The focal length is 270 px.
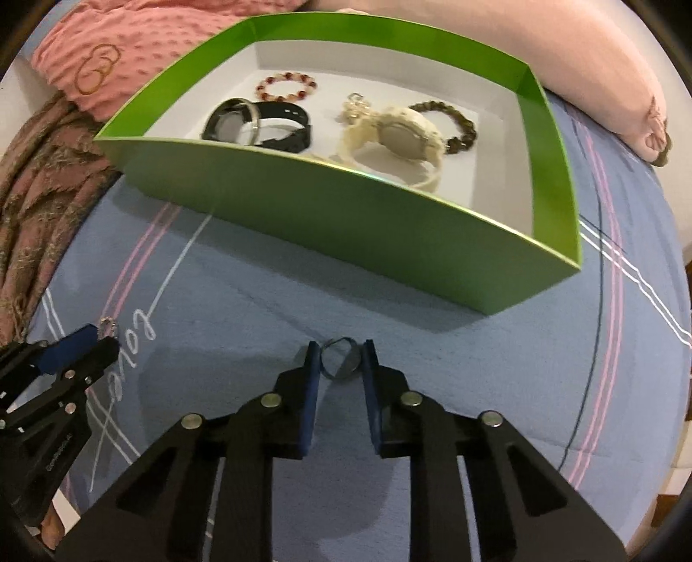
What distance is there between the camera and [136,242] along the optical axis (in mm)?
156

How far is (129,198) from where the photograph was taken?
0.17 meters

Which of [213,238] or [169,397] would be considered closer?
[169,397]

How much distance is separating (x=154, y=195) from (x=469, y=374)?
24.8 centimetres

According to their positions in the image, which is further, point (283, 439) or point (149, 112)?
point (149, 112)

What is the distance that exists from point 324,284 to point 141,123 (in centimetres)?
19.2

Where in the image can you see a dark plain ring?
[335, 345]

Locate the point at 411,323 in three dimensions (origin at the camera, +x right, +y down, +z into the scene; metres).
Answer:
(0.036, 0.022, 0.135)

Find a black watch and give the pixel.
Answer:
(260, 123)

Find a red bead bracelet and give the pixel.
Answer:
[286,87]

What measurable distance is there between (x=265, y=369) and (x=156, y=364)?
7.4 centimetres

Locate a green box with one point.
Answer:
(329, 212)

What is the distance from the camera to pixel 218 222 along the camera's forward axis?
0.518ft

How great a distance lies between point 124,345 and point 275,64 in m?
0.31

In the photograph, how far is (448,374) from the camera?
0.412 ft

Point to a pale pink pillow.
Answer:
(584, 65)

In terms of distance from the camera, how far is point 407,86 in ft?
0.66

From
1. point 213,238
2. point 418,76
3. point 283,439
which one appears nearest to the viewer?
point 283,439

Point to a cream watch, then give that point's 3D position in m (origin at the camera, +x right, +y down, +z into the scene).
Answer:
[402,134], at (0.037, -0.090, 0.141)

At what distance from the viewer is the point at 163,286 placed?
144 mm

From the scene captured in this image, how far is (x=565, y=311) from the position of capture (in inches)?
5.24

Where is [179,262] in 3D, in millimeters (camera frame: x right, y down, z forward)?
(-105, -13, 149)

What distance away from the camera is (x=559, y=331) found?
12.9 cm
